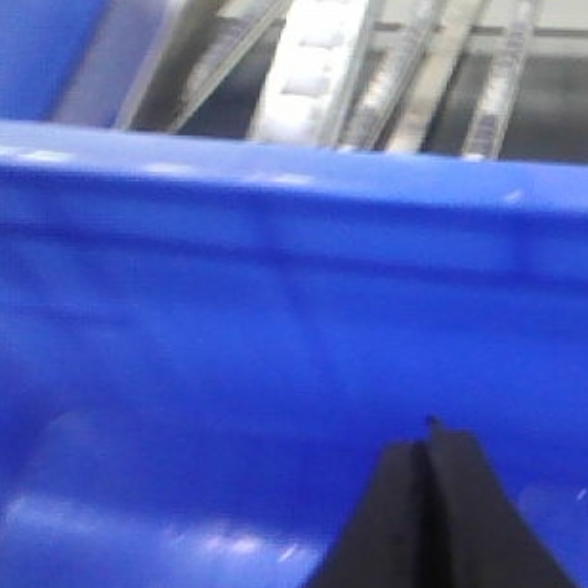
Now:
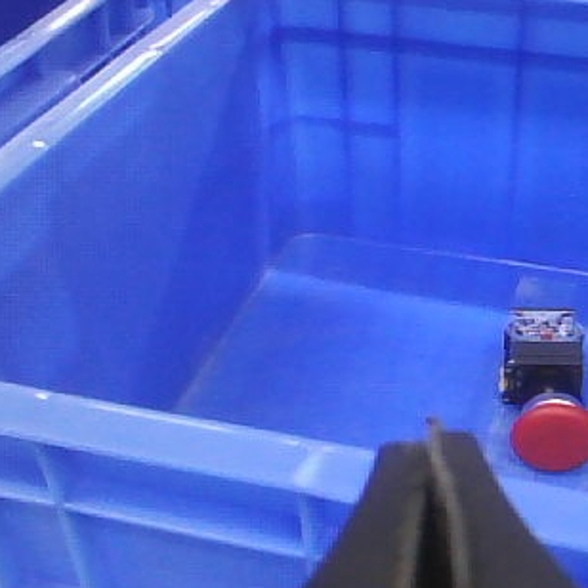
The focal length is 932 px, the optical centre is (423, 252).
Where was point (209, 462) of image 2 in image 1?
out of view
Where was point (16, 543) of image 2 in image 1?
out of view
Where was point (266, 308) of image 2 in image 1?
[8, 580]
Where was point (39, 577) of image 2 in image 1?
out of view
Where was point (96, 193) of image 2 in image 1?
out of view
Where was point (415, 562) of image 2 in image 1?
on the gripper
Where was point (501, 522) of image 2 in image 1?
on the gripper
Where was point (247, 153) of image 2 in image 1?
out of view
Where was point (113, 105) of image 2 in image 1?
out of view
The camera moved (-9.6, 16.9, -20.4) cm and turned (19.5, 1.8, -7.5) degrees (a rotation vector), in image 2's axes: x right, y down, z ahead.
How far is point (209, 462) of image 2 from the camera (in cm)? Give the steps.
Match in image 1: out of view, so can't triangulate
Depth ~ 19.8 cm
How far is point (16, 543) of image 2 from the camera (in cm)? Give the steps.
Match in image 1: out of view, so can't triangulate
Depth ~ 23.7 cm
